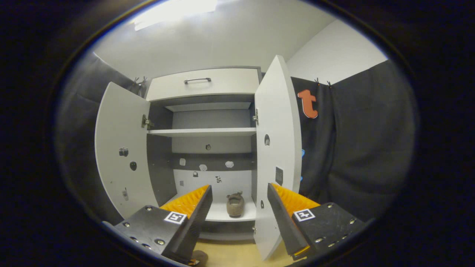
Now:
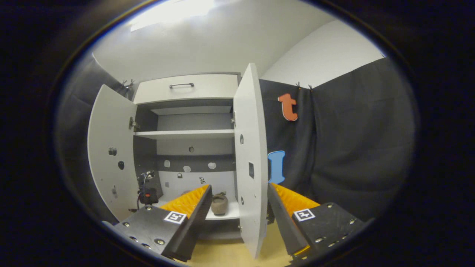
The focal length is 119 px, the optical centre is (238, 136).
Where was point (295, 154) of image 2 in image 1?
[315, 154]
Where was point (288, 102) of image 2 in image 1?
[308, 99]
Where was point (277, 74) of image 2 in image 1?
[294, 70]
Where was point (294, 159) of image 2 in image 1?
[313, 159]
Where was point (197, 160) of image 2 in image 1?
[214, 158]
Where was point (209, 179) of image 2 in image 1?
[226, 178]
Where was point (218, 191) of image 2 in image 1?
[235, 191]
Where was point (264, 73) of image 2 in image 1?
hidden
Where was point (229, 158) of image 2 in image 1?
[249, 157]
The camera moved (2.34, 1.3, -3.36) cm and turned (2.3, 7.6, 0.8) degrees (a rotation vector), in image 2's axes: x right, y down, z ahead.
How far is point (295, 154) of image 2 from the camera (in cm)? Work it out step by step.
In image 1: (315, 154)
Lens distortion: too large to triangulate
Depth: about 85.8 cm
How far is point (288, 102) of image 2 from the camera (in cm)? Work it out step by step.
In image 1: (308, 99)
Lens distortion: too large to triangulate
Depth: about 94.3 cm
